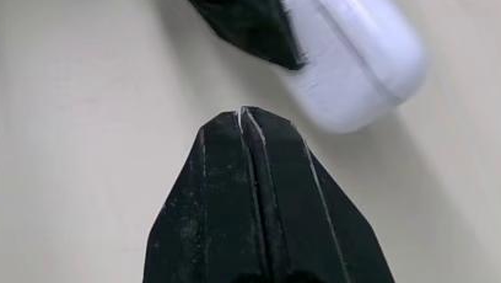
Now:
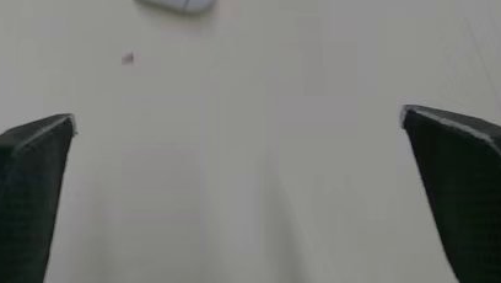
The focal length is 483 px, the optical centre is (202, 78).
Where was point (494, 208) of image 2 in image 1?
on the gripper
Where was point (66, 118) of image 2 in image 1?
on the gripper
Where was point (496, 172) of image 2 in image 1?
on the gripper
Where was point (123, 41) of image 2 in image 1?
hidden
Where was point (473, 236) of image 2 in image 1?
on the gripper
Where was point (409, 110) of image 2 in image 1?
on the gripper
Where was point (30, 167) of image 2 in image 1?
on the gripper
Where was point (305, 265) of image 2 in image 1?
out of view
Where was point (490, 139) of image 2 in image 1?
on the gripper
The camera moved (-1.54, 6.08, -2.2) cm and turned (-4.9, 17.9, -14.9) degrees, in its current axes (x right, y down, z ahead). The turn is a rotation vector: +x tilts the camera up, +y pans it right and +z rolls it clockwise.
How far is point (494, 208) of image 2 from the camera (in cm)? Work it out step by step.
Same point in image 1: it moves with the camera, so can't triangulate
Depth by eye ≈ 7.1 cm
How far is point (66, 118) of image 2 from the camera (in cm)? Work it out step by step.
Same point in image 1: it moves with the camera, so can't triangulate
Depth by eye ≈ 10.0 cm
